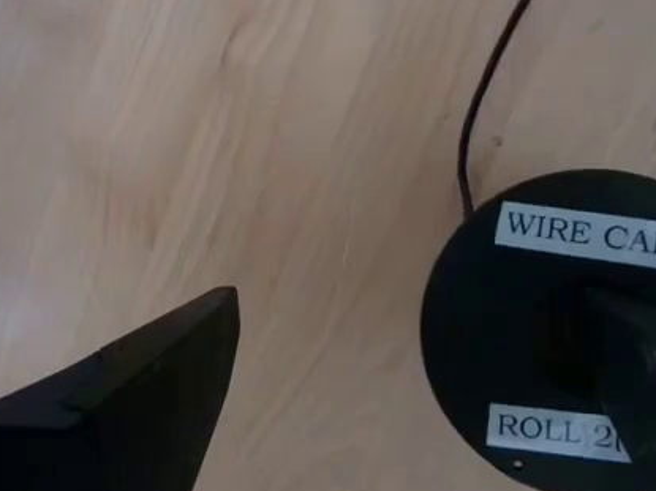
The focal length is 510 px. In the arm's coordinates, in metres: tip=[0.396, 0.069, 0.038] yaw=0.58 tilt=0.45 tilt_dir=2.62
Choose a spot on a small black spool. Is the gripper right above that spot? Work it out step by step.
Small black spool: at (501, 335)
Spot straight below the gripper: (421, 296)
Gap right in the picture ≈ 0.020 m
Gap up in the picture ≈ -0.005 m
Picture right, in the arm's axes = (cos(yaw), sin(yaw)) = (cos(0.58), sin(0.58)) = (0.836, 0.548)
Picture up, in the arm's axes = (-sin(yaw), cos(yaw)) = (-0.548, 0.836)
Move = gap right × picture right + gap up × picture up = 0.020 × (0.836, 0.548) + (-0.005) × (-0.548, 0.836) = (0.019, 0.007) m
Goal = tip + move = (0.396, 0.069) + (0.019, 0.007) = (0.415, 0.076) m
Length of the move = √(0.019² + 0.007²) = 0.02025 m
Lined up (within 0.02 m)? 0.02025 ≥ 0.02, so no
